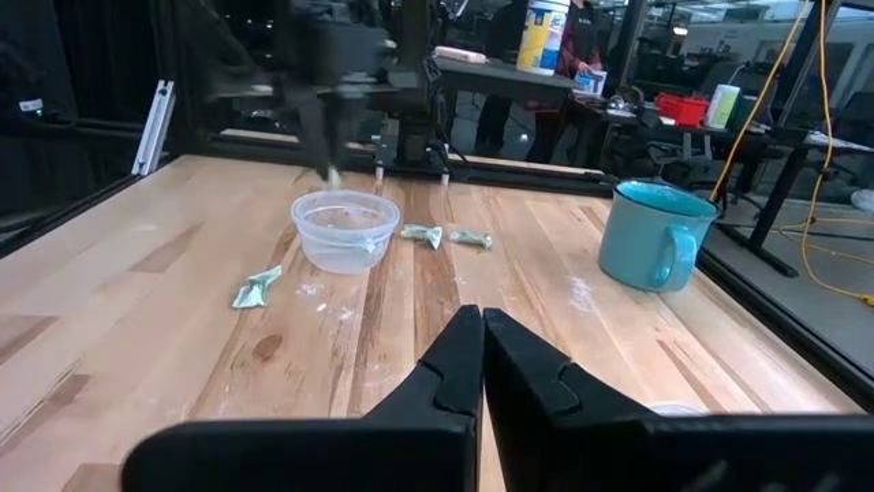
**Question:** Width of the container near [347, 219] greater than 200 millimetres?
**Answer:** nope

